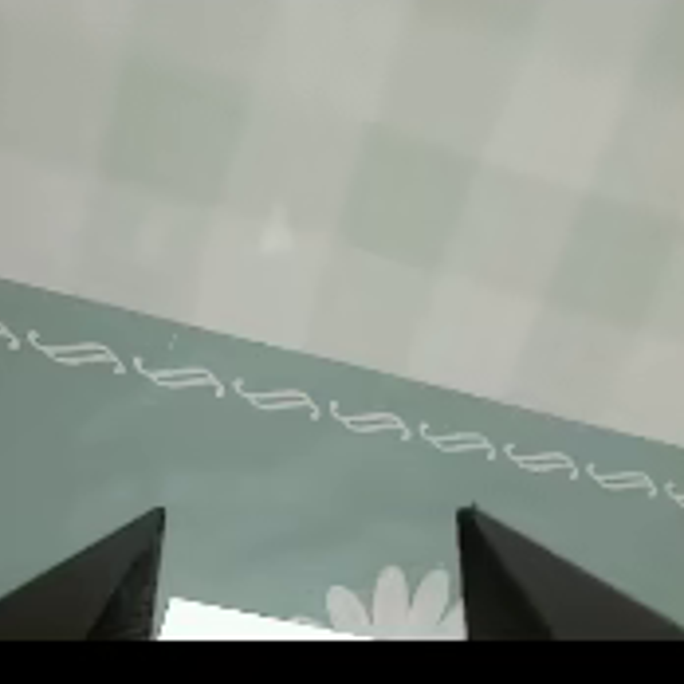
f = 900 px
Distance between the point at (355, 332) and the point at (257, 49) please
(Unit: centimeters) Roughly 10.4 cm.
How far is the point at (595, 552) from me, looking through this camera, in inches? Its depth is about 15.2 in.
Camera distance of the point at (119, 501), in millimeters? About 333 mm from the camera.
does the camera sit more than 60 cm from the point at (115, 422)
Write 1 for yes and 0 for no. 0
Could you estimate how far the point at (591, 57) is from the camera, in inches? I'd estimate 12.2 in.
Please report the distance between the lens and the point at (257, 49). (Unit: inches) The depth is 11.3 in.
